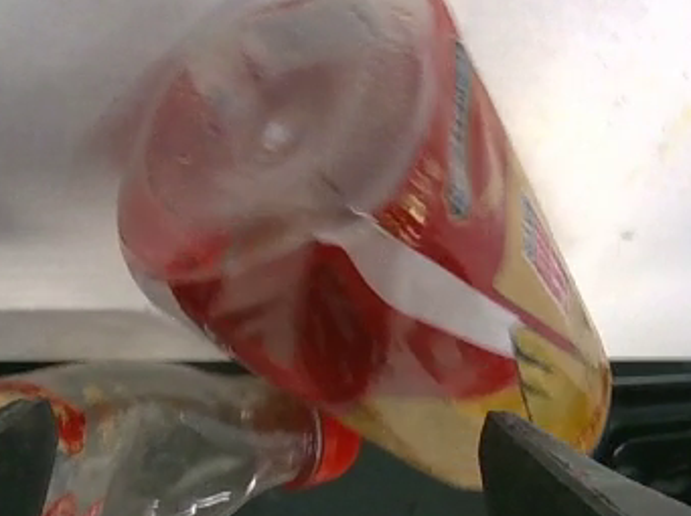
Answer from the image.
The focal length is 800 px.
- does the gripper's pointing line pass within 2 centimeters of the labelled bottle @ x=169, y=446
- no
